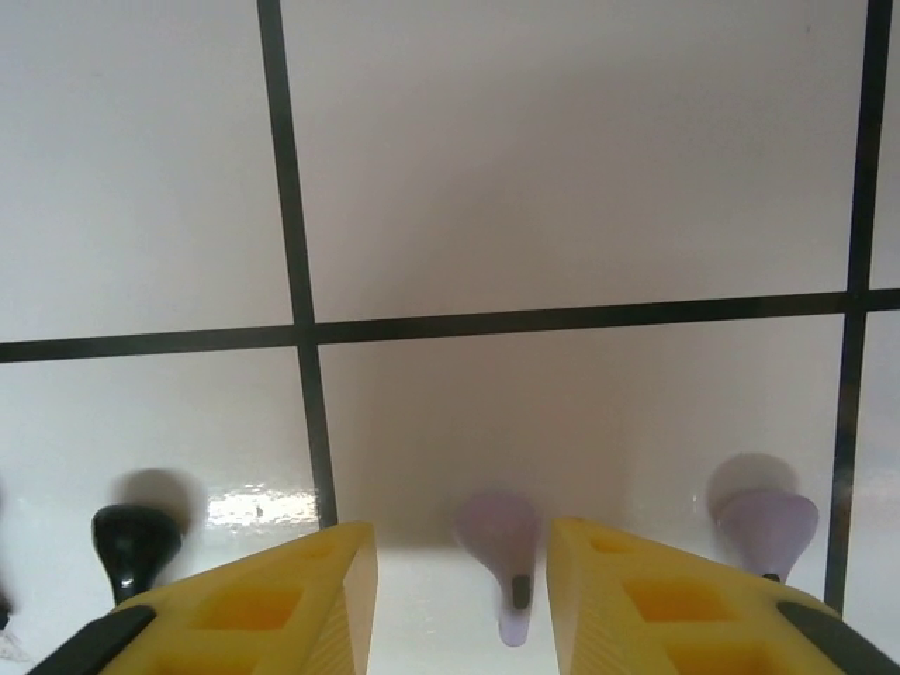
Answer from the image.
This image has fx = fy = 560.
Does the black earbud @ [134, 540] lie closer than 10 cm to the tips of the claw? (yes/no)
Yes.

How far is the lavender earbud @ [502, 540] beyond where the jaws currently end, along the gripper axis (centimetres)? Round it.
That'd be 1 cm.

